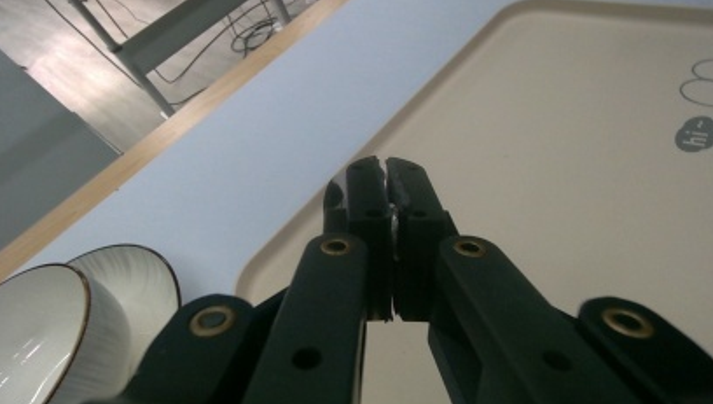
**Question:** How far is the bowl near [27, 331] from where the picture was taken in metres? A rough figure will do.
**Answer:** Maybe 0.23 m.

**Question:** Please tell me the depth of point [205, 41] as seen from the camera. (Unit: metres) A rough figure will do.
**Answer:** Around 2.34 m.

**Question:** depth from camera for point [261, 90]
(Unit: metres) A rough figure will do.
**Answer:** It's roughly 0.42 m from the lens.

